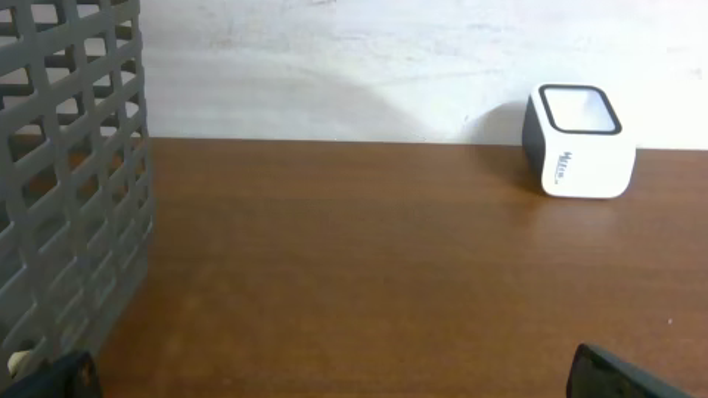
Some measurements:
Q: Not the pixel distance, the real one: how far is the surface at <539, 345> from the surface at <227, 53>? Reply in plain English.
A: Straight-line distance, the surface at <539, 345> to the surface at <227, 53>: 47.7 centimeters.
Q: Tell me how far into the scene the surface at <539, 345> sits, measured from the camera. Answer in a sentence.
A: Seen from the camera, the surface at <539, 345> lies at a depth of 33.1 centimeters.
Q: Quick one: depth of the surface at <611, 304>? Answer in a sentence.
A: The z-distance from the camera to the surface at <611, 304> is 37.0 centimeters.
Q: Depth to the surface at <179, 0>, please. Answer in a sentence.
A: The depth of the surface at <179, 0> is 56.0 centimeters.
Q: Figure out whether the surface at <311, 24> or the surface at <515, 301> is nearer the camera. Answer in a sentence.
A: From the camera's viewpoint, the closer of the surface at <515, 301> and the surface at <311, 24> is the surface at <515, 301>.
